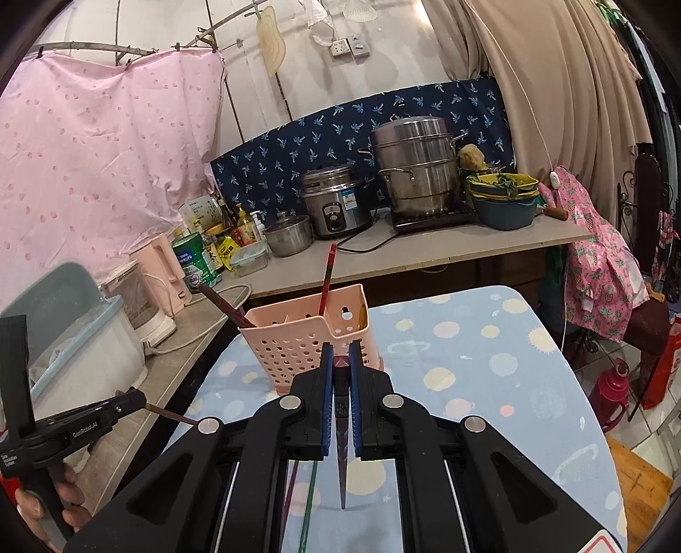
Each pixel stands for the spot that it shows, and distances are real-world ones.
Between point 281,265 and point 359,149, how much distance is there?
2.030ft

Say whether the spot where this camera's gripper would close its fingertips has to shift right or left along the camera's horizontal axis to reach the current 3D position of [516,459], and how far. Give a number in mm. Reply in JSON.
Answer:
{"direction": "right", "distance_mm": 44}

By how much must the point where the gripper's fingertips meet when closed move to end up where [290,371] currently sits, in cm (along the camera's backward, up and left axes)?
(-25.5, -9.5, 8.1)

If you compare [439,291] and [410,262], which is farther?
[439,291]

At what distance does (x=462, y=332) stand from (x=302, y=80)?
129.2 centimetres

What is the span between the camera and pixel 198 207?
1.089 meters

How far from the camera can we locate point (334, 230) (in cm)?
94.9

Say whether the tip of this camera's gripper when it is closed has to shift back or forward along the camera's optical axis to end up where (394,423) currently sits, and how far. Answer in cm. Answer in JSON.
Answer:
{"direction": "back", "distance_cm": 5.9}

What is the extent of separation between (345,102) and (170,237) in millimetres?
998

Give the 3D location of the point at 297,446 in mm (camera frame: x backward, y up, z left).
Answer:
(-63, -44, 12)

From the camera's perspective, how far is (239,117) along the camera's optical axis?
43.52 inches

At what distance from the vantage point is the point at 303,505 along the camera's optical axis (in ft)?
0.759

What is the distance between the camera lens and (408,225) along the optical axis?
0.809m

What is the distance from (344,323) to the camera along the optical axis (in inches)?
15.97

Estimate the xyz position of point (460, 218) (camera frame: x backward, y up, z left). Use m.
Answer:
(-0.777, 0.217, -0.382)

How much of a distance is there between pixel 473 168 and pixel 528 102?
45.1 cm

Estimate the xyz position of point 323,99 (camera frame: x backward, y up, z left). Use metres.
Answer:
(-1.035, 0.896, 0.092)

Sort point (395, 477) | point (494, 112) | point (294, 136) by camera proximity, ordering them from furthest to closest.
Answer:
point (294, 136)
point (494, 112)
point (395, 477)

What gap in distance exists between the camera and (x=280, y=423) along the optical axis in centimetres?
6.6

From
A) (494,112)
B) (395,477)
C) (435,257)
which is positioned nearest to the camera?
(395,477)

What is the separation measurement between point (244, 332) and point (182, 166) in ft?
3.363

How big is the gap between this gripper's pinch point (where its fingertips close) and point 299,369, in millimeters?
273

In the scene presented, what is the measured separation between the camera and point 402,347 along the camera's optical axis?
442mm

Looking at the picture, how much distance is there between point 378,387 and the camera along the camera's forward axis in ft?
0.284

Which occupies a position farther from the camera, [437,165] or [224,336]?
[437,165]

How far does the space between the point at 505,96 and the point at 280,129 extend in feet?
3.295

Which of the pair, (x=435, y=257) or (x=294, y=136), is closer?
(x=435, y=257)
